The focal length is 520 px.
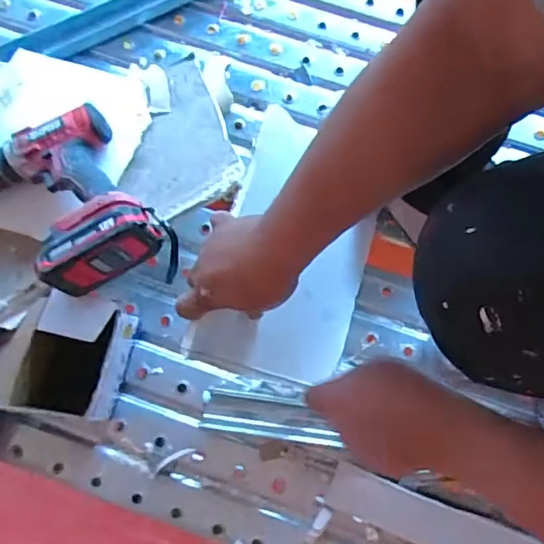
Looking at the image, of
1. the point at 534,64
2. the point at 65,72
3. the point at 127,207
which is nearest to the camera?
the point at 534,64

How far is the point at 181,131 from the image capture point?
716 millimetres

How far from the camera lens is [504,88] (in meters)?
0.269

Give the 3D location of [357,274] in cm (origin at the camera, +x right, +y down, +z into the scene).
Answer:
(11.6, 0.2, 67.6)

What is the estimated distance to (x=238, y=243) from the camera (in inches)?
18.10

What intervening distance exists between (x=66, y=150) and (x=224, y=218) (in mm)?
275

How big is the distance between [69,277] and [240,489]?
0.318 m

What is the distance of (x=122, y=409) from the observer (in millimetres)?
696

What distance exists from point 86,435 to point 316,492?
0.291 m

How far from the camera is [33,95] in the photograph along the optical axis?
0.690m

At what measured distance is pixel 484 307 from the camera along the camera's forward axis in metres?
0.270

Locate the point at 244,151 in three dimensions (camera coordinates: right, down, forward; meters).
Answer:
(-0.033, -0.173, 0.757)

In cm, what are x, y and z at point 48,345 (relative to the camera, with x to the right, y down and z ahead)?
(-24.7, 8.3, 66.1)

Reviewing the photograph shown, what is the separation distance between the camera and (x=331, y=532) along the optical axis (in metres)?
0.631

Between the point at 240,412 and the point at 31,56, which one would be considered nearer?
the point at 240,412

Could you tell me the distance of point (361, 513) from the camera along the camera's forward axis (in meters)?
0.612

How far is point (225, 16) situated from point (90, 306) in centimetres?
47.8

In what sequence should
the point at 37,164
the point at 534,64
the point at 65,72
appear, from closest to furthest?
the point at 534,64 → the point at 37,164 → the point at 65,72

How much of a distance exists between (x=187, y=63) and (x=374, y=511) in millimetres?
630

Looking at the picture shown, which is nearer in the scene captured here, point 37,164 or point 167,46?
point 37,164

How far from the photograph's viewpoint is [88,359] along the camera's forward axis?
684 millimetres

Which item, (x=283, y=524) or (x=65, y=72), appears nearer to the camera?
(x=283, y=524)

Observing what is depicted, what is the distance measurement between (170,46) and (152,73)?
0.085 meters
